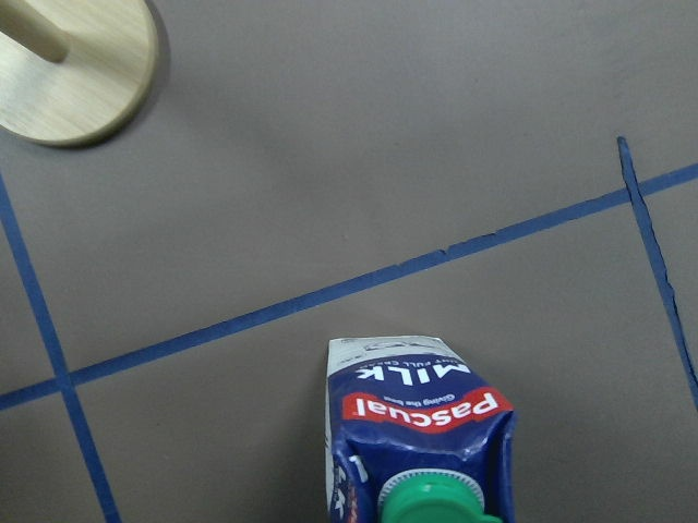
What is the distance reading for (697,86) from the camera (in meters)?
0.340

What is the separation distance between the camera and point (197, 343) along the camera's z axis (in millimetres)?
337

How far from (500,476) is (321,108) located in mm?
251

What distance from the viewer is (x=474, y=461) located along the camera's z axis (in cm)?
16.3

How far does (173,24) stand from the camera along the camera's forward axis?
1.091 feet

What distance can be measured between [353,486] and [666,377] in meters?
0.281

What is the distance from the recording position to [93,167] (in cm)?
33.3

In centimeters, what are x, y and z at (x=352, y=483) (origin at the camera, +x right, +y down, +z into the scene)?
(0.1, 7.0, 16.3)

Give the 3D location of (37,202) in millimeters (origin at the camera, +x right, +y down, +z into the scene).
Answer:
(-205, -41, 333)

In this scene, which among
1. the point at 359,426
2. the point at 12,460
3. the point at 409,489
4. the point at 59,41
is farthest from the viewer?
the point at 12,460

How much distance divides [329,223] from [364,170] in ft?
0.139

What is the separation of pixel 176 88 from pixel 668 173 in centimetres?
33.3

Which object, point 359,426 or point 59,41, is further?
point 59,41

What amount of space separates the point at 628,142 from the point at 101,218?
1.163 feet

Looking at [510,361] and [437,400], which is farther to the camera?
[510,361]

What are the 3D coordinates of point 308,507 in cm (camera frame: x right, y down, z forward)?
(-2.8, 16.3, 34.0)

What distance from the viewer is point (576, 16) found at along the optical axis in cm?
33.8

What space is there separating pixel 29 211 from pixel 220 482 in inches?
8.62

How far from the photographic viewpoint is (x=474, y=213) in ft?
1.112

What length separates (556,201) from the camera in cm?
34.0

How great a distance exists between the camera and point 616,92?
339 mm

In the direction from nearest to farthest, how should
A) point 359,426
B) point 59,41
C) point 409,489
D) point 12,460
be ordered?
point 409,489
point 359,426
point 59,41
point 12,460

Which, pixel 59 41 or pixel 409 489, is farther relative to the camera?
pixel 59 41
